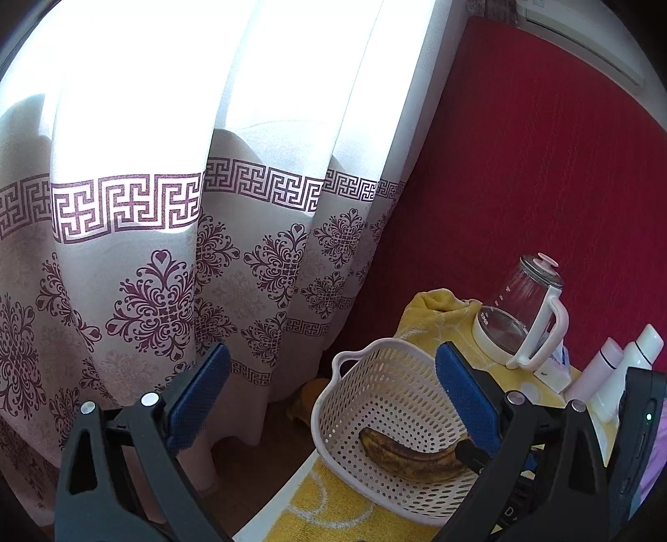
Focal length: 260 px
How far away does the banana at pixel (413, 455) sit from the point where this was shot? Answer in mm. 188 mm
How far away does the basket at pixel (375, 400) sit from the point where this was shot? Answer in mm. 263 mm
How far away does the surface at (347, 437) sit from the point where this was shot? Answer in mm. 216 mm
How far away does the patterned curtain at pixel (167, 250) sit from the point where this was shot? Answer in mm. 203 mm
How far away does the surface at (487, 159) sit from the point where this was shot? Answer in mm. 738 mm
